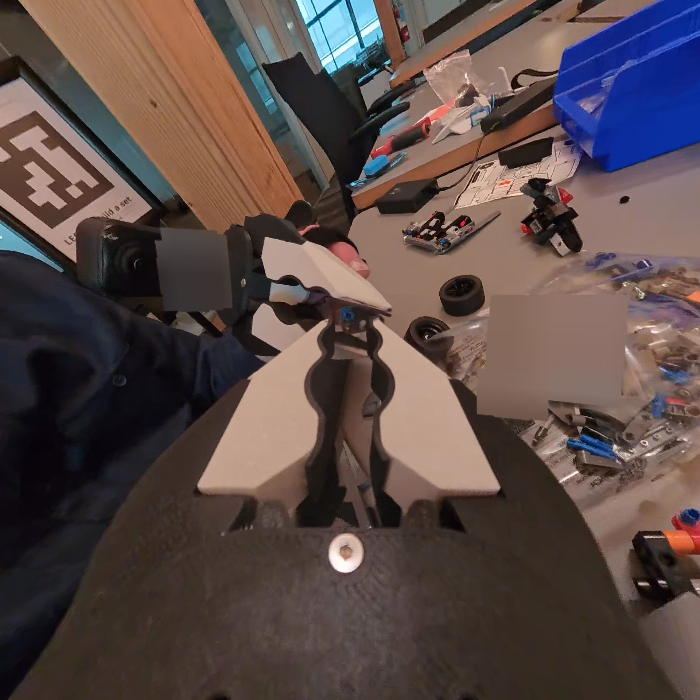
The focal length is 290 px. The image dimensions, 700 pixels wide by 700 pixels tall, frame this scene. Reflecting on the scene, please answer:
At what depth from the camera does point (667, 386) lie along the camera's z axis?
0.18m

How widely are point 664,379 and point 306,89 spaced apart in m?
1.50

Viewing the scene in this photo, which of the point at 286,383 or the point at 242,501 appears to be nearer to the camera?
the point at 242,501

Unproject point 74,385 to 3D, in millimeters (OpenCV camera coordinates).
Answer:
(-280, 36, 299)

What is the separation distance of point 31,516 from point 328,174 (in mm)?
4971

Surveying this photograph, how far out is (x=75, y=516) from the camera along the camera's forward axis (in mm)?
272

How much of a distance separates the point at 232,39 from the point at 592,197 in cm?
472.4

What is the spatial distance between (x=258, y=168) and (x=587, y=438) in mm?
677

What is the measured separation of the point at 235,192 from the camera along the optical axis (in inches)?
23.07

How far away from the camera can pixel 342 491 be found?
0.789 ft

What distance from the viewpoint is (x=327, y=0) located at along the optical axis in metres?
4.44

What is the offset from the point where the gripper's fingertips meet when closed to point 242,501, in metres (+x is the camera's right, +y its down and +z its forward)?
(-0.023, 0.046, -0.092)

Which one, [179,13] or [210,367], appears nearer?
[210,367]

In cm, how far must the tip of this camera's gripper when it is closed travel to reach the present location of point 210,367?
35.6

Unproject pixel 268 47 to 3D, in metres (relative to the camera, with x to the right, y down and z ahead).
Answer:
(-0.996, -3.683, 3.572)

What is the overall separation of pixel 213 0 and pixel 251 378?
4977 millimetres

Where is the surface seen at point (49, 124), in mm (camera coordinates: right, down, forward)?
(-573, -431, 560)

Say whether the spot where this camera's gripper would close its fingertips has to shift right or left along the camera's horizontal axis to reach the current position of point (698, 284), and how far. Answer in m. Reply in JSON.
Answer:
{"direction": "right", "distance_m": 0.247}

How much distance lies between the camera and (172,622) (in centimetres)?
4.2

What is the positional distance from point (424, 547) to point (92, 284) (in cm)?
21.3

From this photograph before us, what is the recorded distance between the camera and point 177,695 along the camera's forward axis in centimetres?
3.6

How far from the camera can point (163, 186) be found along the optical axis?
2459 mm

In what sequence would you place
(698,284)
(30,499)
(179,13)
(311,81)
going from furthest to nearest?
(311,81), (179,13), (30,499), (698,284)

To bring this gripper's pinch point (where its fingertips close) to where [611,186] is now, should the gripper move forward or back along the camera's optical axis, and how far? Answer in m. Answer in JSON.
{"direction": "forward", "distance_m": 0.186}

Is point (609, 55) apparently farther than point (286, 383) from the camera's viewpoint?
Yes

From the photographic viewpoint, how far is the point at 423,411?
8.3 centimetres

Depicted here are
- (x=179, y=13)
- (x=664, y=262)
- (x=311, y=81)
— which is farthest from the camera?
(x=311, y=81)
